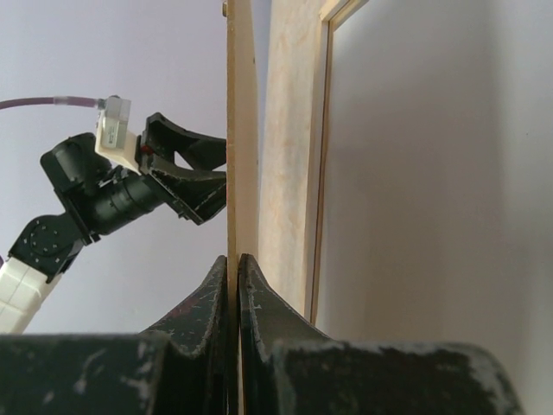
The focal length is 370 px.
- Is it the case that the spot at pixel (219, 38) is closer to the camera than the spot at pixel (474, 171)?
- no
- Please tell me the depth of the spot at pixel (535, 132) as seen from the camera.
- 18.3 centimeters
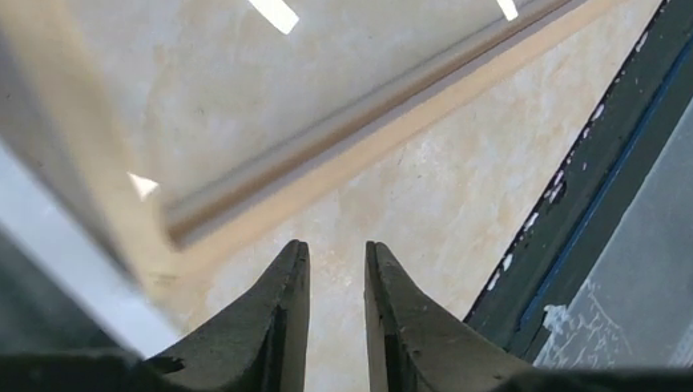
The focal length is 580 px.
- Is it the case that the spot at pixel (576, 165) is closer to the camera than the spot at pixel (172, 28)?
- no
- Please tell me the depth of the spot at pixel (12, 290) as seen from the camera.
- 18.8 centimeters
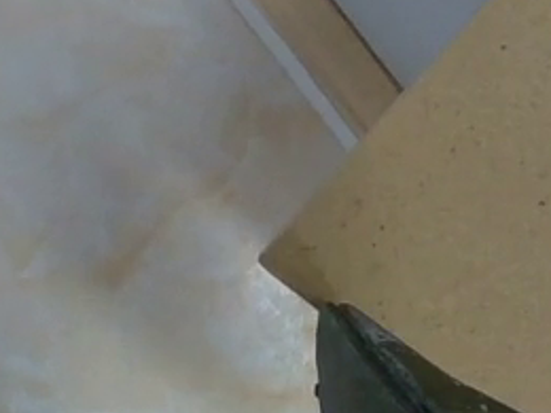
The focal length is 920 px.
- Is it the case that the spot at pixel (246, 54) is closer to the camera than the spot at pixel (501, 43)?
- no
- Please tell me the depth of the spot at pixel (412, 337) as seen from the camera.
- 15.2 centimeters
